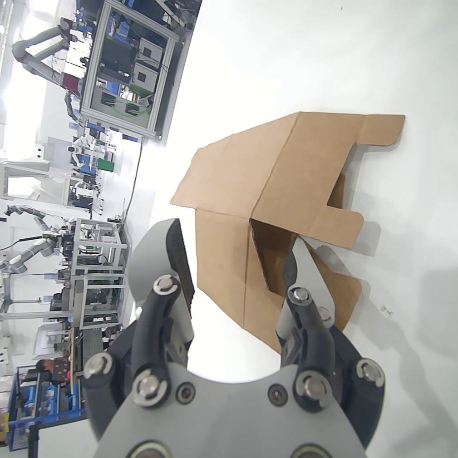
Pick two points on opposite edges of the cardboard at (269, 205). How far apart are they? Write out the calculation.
True span ≈ 16.3 cm
Opposite edges: (207, 294), (334, 113)
Span in the image = √((334 - 207)² + (294 - 113)²) = 221 px
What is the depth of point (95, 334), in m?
3.781
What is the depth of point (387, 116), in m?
0.114
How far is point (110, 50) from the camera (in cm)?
267.8
